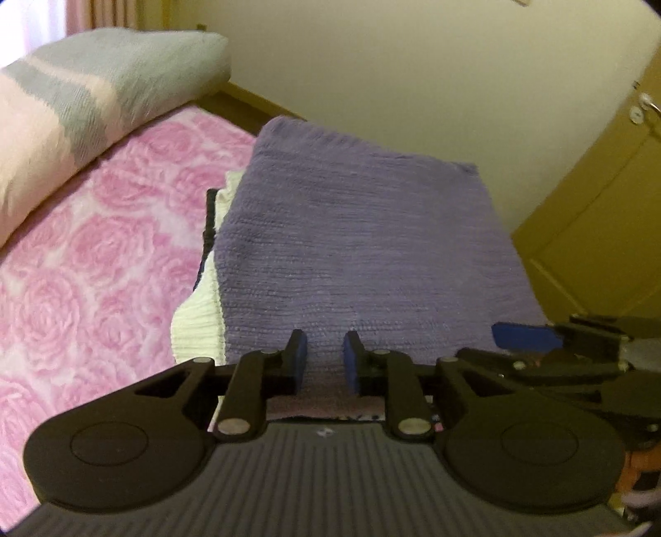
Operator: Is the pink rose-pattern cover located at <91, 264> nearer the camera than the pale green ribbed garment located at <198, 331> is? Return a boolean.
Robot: False
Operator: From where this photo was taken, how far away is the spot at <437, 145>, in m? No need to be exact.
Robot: Approx. 1.01 metres
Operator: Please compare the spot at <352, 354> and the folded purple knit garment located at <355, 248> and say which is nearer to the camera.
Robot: The spot at <352, 354>
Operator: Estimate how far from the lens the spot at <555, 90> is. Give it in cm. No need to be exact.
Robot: Approx. 64 centimetres
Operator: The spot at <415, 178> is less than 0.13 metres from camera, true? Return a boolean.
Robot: False
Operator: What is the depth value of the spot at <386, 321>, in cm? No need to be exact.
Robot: Approx. 17 centimetres
